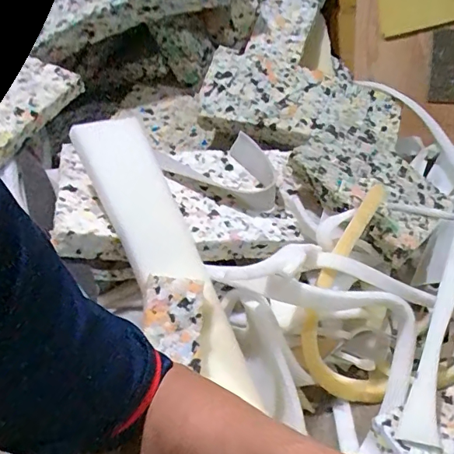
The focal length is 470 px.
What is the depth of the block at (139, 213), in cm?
63.8
